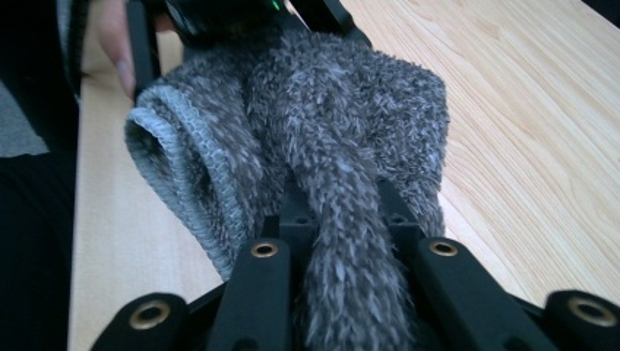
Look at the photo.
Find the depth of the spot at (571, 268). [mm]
214
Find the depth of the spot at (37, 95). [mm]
369
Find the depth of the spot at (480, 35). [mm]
355
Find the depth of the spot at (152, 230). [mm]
196
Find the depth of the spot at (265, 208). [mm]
93
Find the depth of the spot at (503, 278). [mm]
205
